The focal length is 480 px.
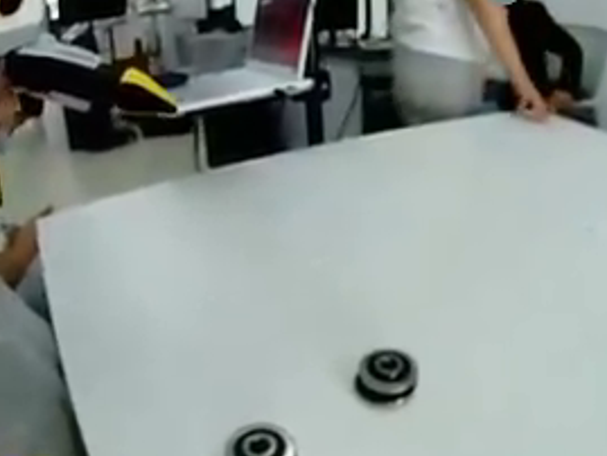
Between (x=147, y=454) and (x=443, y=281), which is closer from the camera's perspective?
(x=147, y=454)

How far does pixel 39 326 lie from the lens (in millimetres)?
383

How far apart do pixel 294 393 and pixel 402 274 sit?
0.609ft

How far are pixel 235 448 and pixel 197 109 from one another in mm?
590

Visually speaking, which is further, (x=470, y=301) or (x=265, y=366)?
(x=470, y=301)

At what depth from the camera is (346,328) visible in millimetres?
384

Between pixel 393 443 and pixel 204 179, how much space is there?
528 mm

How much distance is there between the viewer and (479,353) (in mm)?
346

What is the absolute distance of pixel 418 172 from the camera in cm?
71.4

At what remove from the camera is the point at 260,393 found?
320 millimetres

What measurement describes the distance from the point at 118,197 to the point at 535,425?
23.90 inches

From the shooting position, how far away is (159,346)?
36.7 centimetres

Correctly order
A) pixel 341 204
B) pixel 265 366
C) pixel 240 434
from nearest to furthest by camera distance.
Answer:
pixel 240 434
pixel 265 366
pixel 341 204

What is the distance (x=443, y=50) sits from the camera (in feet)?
3.70

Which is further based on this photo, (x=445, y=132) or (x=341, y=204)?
(x=445, y=132)

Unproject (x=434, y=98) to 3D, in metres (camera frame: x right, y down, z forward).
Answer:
(0.339, -0.339, 1.184)

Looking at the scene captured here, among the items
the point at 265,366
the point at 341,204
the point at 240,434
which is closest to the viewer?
the point at 240,434

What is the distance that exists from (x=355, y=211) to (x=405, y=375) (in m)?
0.31

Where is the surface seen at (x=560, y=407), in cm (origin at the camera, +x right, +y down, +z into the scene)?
(18.1, 12.7, 28.7)

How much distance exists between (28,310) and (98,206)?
28.7cm

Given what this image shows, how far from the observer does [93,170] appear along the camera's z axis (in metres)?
3.05

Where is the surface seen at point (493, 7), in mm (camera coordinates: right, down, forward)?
(452, -532, 1001)

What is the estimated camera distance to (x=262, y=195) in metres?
0.65
